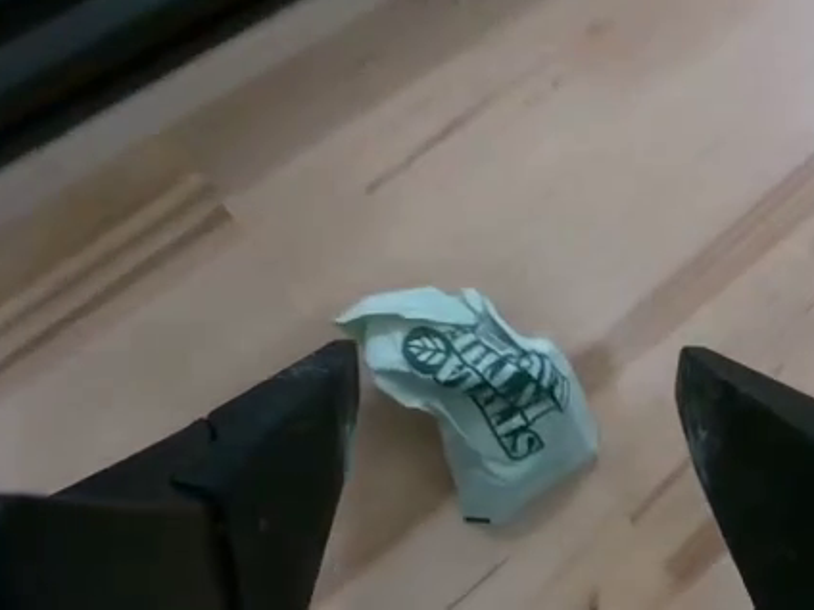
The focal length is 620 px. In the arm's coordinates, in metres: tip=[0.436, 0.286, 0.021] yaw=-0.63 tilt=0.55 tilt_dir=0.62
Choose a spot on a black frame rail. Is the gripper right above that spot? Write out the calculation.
Black frame rail: at (85, 16)
Going straight down, the gripper lands at: (529, 379)
Offset right in the image ≈ -0.077 m
Offset up in the image ≈ 0.059 m
Image right, in the arm's axes = (cos(yaw), sin(yaw)) = (cos(-0.63), sin(-0.63)) = (0.808, -0.589)
Image up, in the arm's axes = (-sin(yaw), cos(yaw)) = (0.589, 0.808)
Move = offset right × image right + offset up × image up = -0.077 × (0.808, -0.589) + 0.059 × (0.589, 0.808) = (-0.027, 0.093) m
New position = tip + move = (0.436, 0.286) + (-0.027, 0.093) = (0.409, 0.379) m
Length of the move = √((-0.027)² + 0.093²) = 0.097 m
Lined up (within 0.02 m)? 0.097 ≥ 0.02, so no
